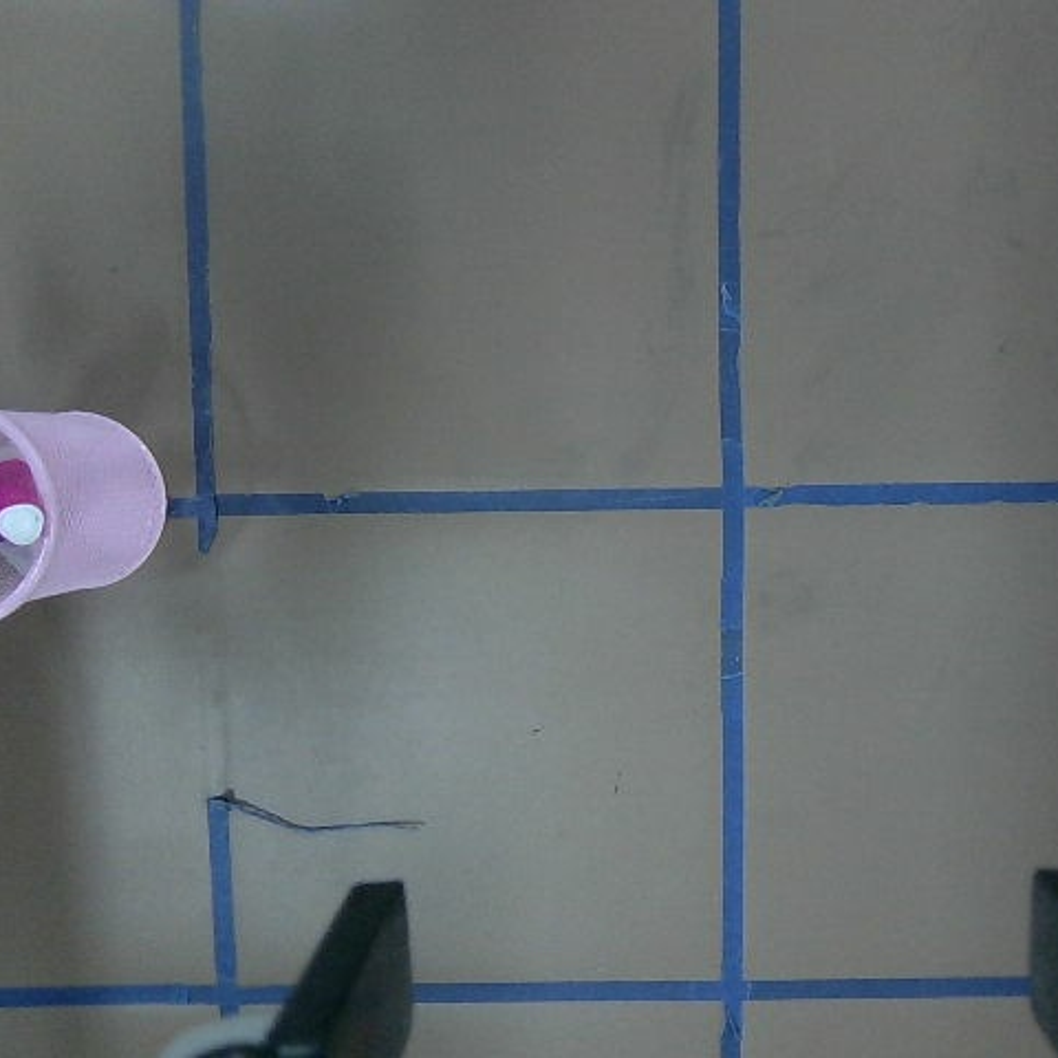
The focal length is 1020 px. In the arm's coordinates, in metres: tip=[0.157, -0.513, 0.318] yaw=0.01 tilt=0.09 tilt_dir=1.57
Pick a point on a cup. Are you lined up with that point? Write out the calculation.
Cup: pixel (60, 521)
Where the gripper would land: (668, 642)
Gap right in the picture ~ -0.219 m
Gap up in the picture ~ 0.062 m
Picture right, in the arm's axes = (cos(yaw), sin(yaw)) = (cos(0.01), sin(0.01)) = (1.000, 0.010)
Picture up, in the arm's axes = (-sin(yaw), cos(yaw)) = (-0.010, 1.000)
Move = gap right * picture right + gap up * picture up = -0.219 * (1.000, 0.010) + 0.062 * (-0.010, 1.000) = (-0.220, 0.060) m
New position = tip + move = (0.157, -0.513) + (-0.220, 0.060) = (-0.063, -0.453) m
Distance to move = sqrt((-0.220)**2 + 0.060**2) = 0.228 m
Lined up (within 0.02 m)? 0.228 >= 0.02, so no
